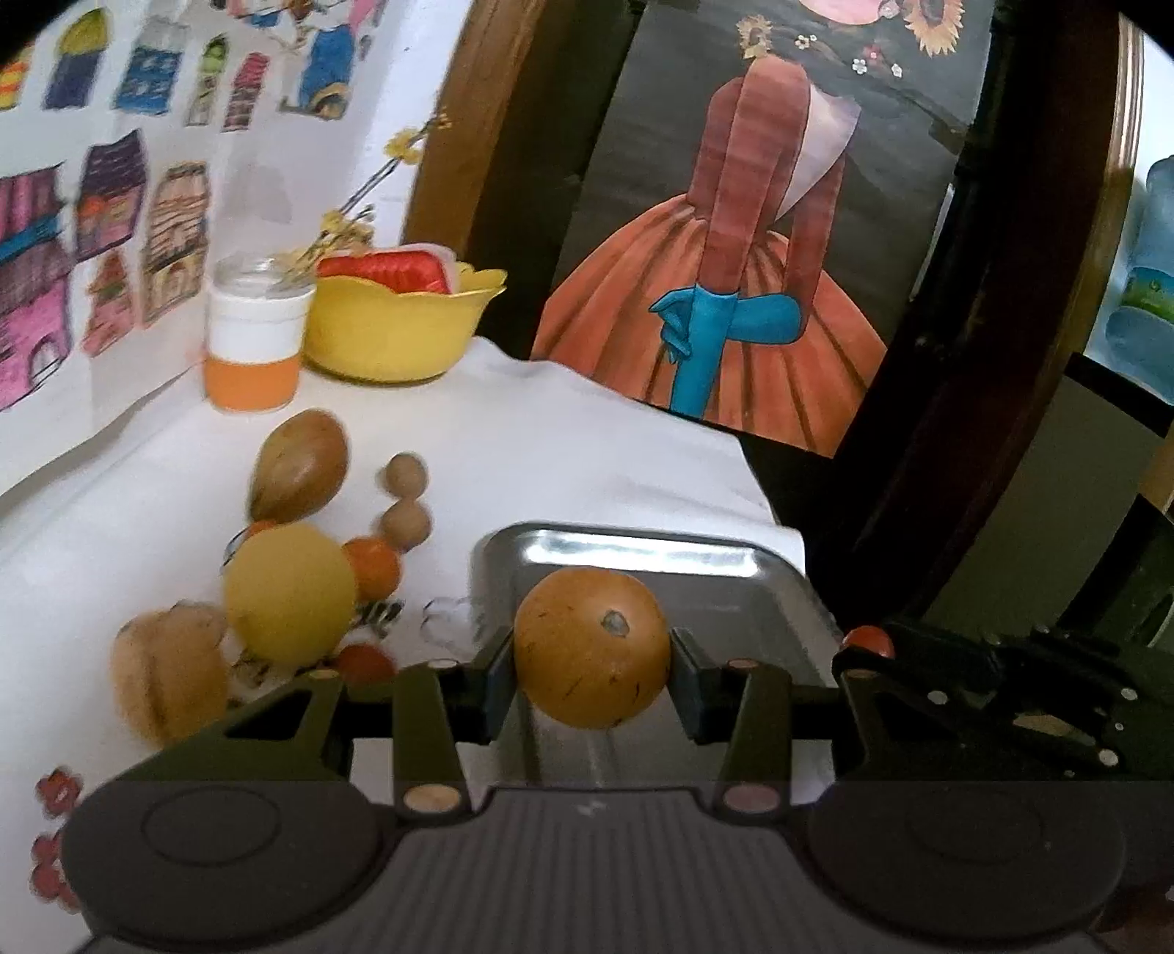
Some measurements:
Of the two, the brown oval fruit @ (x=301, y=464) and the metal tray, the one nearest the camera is the brown oval fruit.
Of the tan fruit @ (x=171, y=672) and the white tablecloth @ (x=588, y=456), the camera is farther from the white tablecloth.
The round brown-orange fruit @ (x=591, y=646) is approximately 1.6 inches in width.
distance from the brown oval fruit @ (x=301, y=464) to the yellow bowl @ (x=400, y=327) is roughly 7.3 inches
